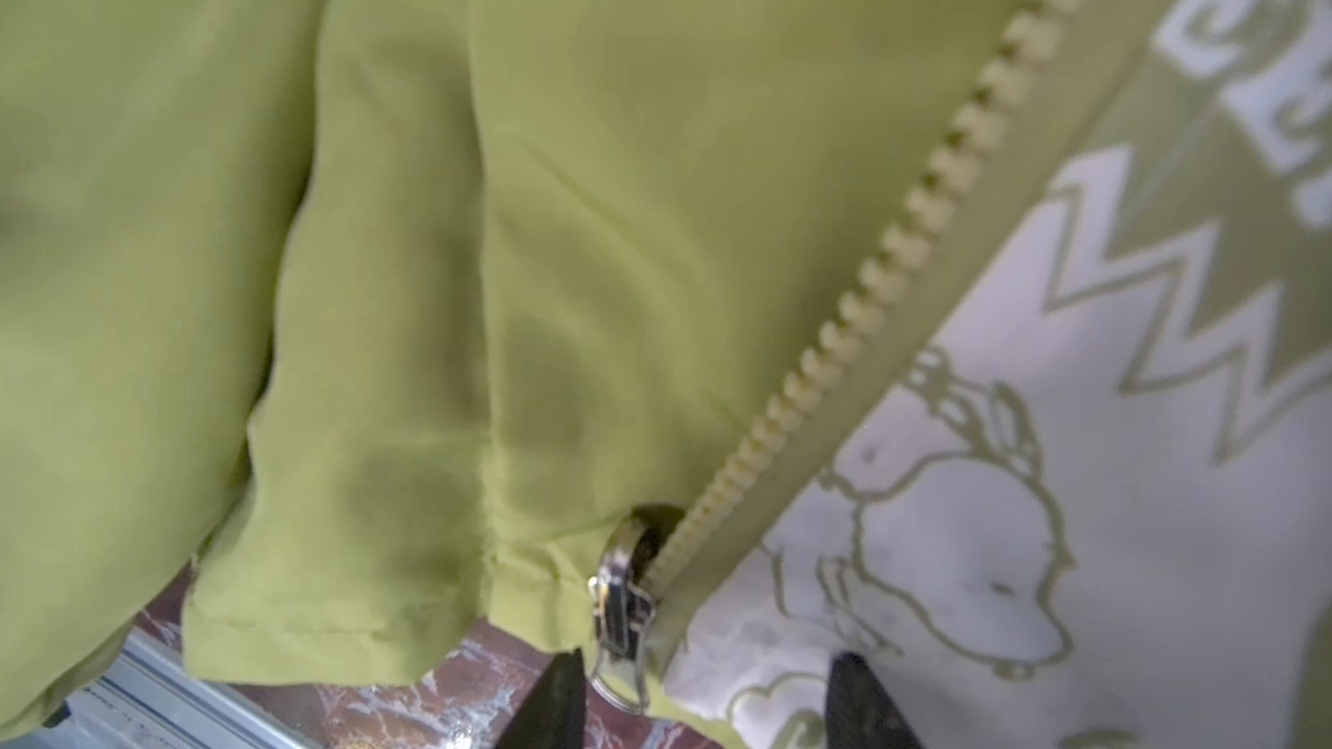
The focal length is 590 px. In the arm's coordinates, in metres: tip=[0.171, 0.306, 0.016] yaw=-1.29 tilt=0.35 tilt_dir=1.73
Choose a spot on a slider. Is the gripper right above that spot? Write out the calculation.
Slider: at (626, 613)
Spot straight below the gripper: (699, 662)
Gap right in the image ≈ -0.011 m
Gap up in the image ≈ 0.010 m
Image right, in the arm's axes = (cos(yaw), sin(yaw)) = (cos(-1.29), sin(-1.29)) = (0.277, -0.961)
Image up, in the arm's axes = (-sin(yaw), cos(yaw)) = (0.961, 0.277)
Move = gap right × image right + gap up × image up = -0.011 × (0.277, -0.961) + 0.010 × (0.961, 0.277) = (0.007, 0.013) m
New position = tip + move = (0.171, 0.306) + (0.007, 0.013) = (0.178, 0.319) m
Length of the move = √(0.007² + 0.013²) = 0.015 m
Lined up (within 0.02 m)? 0.015 < 0.02, so yes
